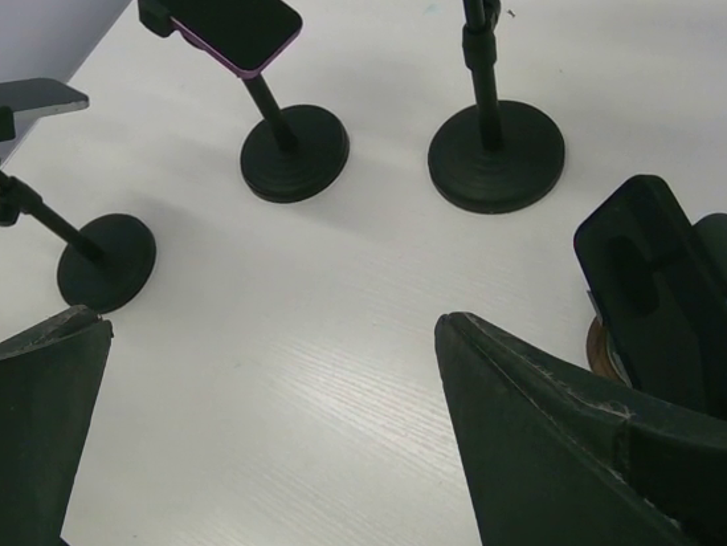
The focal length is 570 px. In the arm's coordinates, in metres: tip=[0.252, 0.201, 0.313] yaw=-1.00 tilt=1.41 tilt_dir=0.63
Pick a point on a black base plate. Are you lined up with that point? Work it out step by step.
Black base plate: at (493, 182)
Where the gripper would land if it went straight down: (430, 481)
Gap right in the picture ≈ 0.082 m
Gap up in the picture ≈ 0.226 m
Picture right, in the arm's axes = (cos(yaw), sin(yaw)) = (cos(-1.00), sin(-1.00)) = (0.540, -0.841)
Picture up, in the arm's axes = (-sin(yaw), cos(yaw)) = (0.841, 0.540)
Move = gap right * picture right + gap up * picture up = 0.082 * (0.540, -0.841) + 0.226 * (0.841, 0.540) = (0.234, 0.053) m
Goal = tip + move = (0.252, 0.201) + (0.234, 0.053) = (0.486, 0.254) m
Distance to move = sqrt(0.234^2 + 0.053^2) = 0.240 m
Lined up (within 0.02 m)? 0.240 >= 0.02, so no
